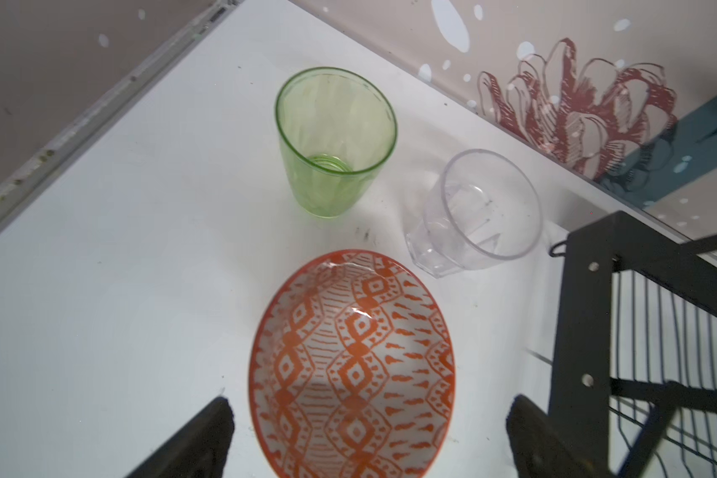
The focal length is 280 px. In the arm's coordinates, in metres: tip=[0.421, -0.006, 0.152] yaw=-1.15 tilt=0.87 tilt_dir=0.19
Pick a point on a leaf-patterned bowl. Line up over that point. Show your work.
Leaf-patterned bowl: pixel (351, 365)
Spot straight below the gripper: (326, 390)
Gap right in the picture ≈ 0.017 m
Gap up in the picture ≈ 0.013 m
Picture right, in the arm's axes = (cos(yaw), sin(yaw)) = (cos(-1.15), sin(-1.15)) = (0.408, -0.913)
Picture up, in the arm's axes = (-sin(yaw), cos(yaw)) = (0.913, 0.408)
Move = gap right · picture right + gap up · picture up = 0.017 · (0.408, -0.913) + 0.013 · (0.913, 0.408) = (0.019, -0.010) m
New position = tip + move = (0.421, -0.006) + (0.019, -0.010) = (0.440, -0.016) m
Length of the move = √(0.019² + (-0.010)²) = 0.021 m
Already lined up (within 0.02 m)? 0.021 ≥ 0.02, so no
